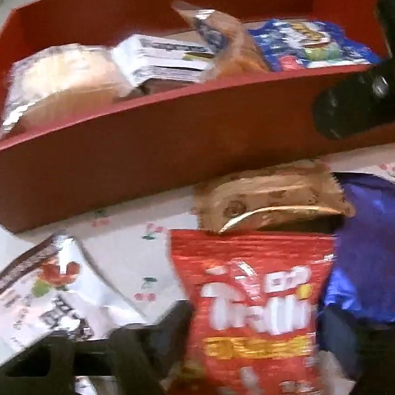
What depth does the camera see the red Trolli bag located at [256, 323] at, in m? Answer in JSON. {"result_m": 0.137}
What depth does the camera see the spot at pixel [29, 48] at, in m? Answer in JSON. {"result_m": 0.265}
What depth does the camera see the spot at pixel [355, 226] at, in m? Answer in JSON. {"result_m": 0.166}
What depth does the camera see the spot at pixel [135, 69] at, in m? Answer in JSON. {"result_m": 0.203}
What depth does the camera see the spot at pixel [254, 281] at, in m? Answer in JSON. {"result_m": 0.148}
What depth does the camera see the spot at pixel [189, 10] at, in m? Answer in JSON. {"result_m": 0.233}
